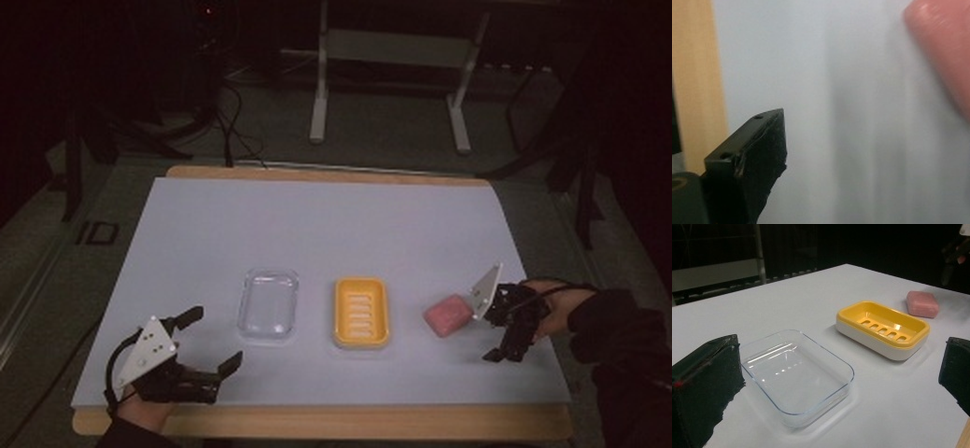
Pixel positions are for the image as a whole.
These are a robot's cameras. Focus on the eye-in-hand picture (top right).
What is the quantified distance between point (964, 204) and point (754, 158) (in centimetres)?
13.8

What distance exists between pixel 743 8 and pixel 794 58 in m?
0.042

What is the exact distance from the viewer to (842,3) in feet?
0.473

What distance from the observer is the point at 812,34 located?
0.150 meters

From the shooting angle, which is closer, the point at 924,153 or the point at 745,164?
the point at 745,164

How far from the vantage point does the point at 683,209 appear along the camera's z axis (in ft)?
0.197

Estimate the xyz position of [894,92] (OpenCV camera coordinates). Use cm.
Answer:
(4.4, -1.1, 14.6)

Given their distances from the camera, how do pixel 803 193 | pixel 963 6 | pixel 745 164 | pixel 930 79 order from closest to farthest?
pixel 745 164
pixel 963 6
pixel 930 79
pixel 803 193

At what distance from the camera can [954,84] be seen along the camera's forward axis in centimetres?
11.6

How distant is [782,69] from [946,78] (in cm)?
9.5

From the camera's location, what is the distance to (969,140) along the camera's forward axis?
0.141 m

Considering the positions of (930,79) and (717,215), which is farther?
(930,79)

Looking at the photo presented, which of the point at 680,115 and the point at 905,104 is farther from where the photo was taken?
the point at 680,115

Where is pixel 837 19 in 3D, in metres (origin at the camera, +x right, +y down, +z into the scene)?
(0.010, -0.054, 0.146)

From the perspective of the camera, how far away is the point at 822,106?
155 millimetres

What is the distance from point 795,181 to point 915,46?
4.44 inches

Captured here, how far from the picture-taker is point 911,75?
0.467ft

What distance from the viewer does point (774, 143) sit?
9.3 cm

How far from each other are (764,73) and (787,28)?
1.22 inches

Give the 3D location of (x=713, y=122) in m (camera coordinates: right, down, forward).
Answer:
(-0.072, 0.007, 0.179)

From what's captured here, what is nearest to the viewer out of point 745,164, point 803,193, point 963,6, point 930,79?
point 745,164

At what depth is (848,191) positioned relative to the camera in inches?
6.28

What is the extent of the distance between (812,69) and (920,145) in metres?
0.081
